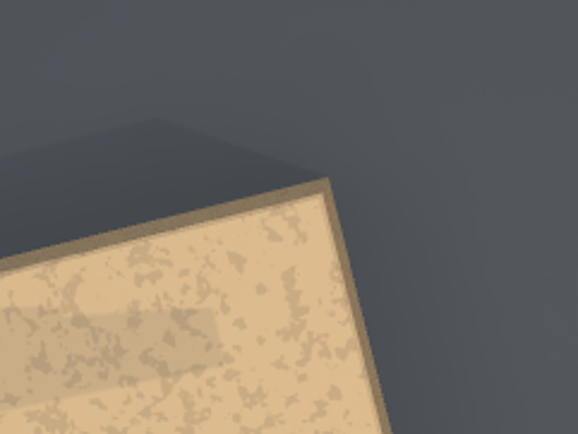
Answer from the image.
Question: 50 centimetres: is point (250, 332) farther than that from the camera?
A: No B: Yes
Answer: A: No

Question: Find the real distance, not the image one, between point (250, 332) and point (106, 296).
A: 1.3 centimetres B: 2.9 centimetres
Answer: B: 2.9 centimetres

Question: In terms of distance from the camera, does point (298, 82) exceed point (106, 296)?
A: Yes B: No
Answer: A: Yes

Question: How far from point (548, 228) is point (370, 320)?
A: 3.0 centimetres B: 4.8 centimetres
Answer: B: 4.8 centimetres

Question: Estimate the distance between the camera and point (548, 228).
A: 25.3 centimetres B: 9.6 centimetres C: 5.9 centimetres D: 15.6 centimetres
Answer: A: 25.3 centimetres

Question: how far away is point (284, 281) from the camera in this shot
A: 20.1 centimetres B: 10.8 centimetres C: 37.2 centimetres D: 68.9 centimetres
Answer: A: 20.1 centimetres

Question: Please tell me the depth of point (370, 320) as seen from the camera.
A: 5.8 centimetres B: 25.8 centimetres C: 12.2 centimetres D: 2.8 centimetres
Answer: B: 25.8 centimetres

Question: Estimate how far point (298, 82) lies from point (284, 281) in the physical scene.
A: 6.9 centimetres B: 13.6 centimetres C: 3.5 centimetres
Answer: A: 6.9 centimetres

